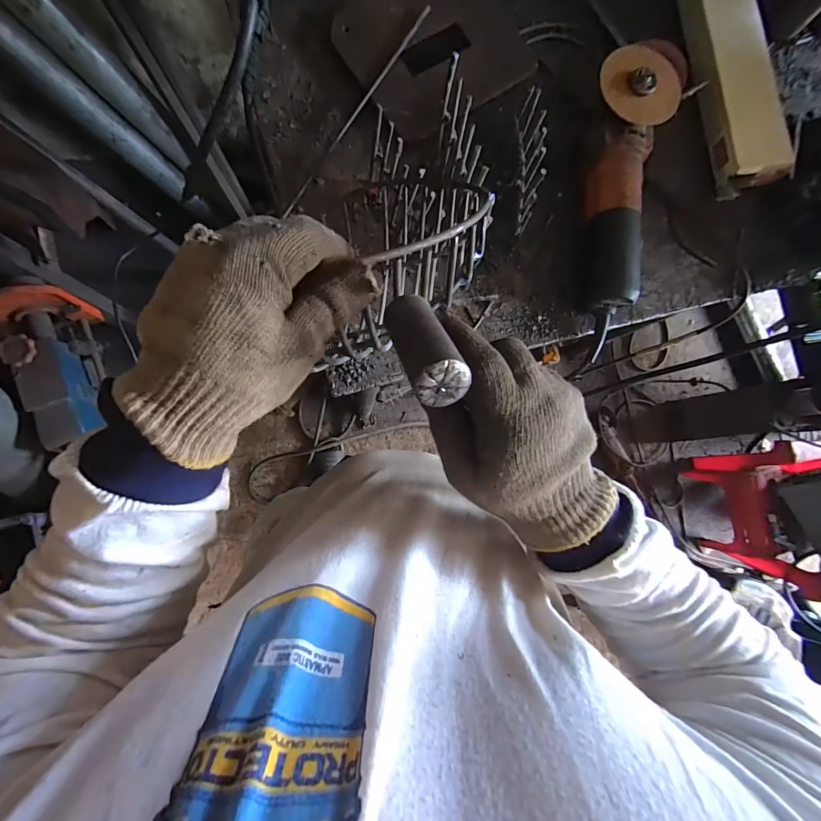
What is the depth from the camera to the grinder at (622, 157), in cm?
44.8
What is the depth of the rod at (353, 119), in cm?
44.7
